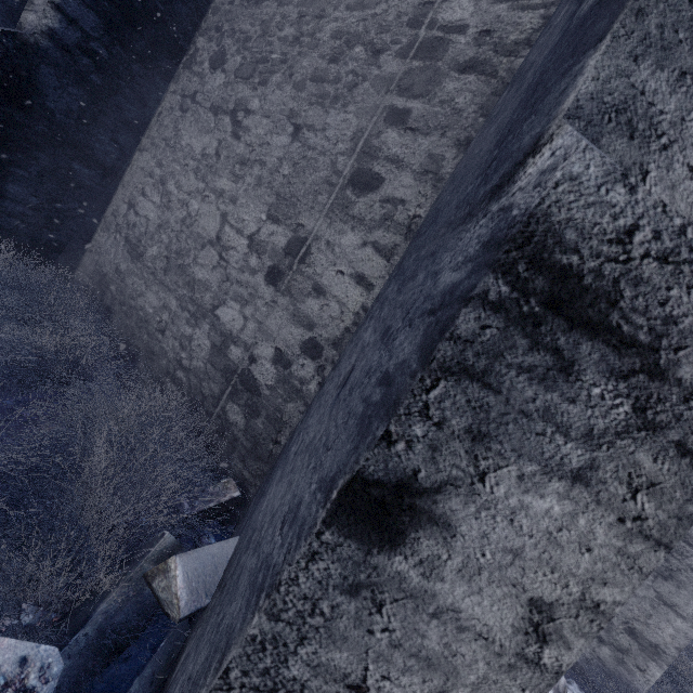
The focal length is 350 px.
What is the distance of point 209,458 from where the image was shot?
2529mm

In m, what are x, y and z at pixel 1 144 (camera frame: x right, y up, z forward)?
(-3.27, 1.91, 3.29)

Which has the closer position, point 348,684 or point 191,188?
point 348,684

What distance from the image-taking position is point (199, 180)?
133 inches

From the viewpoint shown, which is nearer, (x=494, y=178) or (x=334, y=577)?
(x=334, y=577)

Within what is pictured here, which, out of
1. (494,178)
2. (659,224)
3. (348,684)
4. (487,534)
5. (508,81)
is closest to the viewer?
(659,224)

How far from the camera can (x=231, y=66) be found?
3.46 m

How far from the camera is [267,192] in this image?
291 cm

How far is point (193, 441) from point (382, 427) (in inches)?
89.8

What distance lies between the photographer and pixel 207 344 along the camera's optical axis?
9.62ft

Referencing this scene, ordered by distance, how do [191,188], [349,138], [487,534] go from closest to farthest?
[487,534]
[349,138]
[191,188]

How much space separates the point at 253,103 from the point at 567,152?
11.4 ft

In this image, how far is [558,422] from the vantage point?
0.63 metres

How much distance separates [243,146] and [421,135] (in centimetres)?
173

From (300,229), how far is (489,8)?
6.11 ft

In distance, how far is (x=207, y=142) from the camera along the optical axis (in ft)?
11.2

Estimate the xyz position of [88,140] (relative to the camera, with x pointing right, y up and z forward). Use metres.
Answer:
(-2.77, 2.21, 3.72)

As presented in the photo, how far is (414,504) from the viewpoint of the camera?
66cm

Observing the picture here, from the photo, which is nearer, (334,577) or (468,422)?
(468,422)

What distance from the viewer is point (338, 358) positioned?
2279 mm

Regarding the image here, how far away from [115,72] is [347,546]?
4973 millimetres

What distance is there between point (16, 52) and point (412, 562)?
492 cm

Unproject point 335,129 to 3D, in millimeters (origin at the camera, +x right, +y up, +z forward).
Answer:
(-88, 1678, 2678)
